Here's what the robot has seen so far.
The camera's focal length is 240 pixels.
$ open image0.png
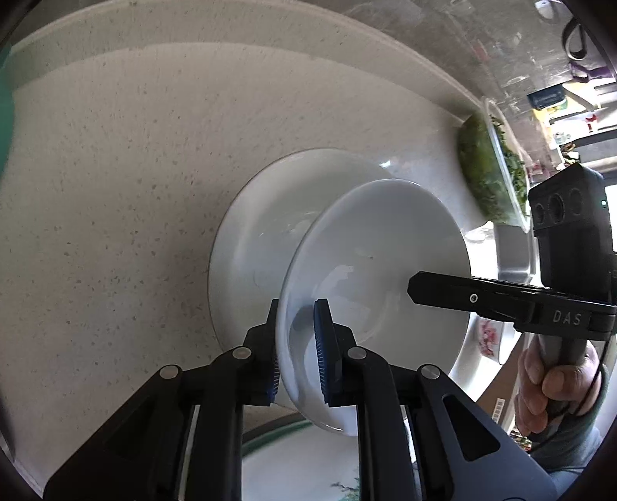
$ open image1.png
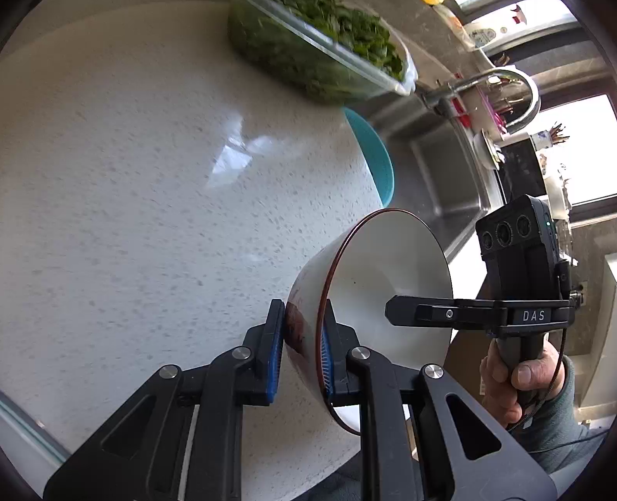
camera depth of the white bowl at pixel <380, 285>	157mm
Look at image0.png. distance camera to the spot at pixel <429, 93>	316mm
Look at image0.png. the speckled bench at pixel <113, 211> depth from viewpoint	123mm
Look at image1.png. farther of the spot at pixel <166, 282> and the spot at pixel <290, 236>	the spot at pixel <290, 236>
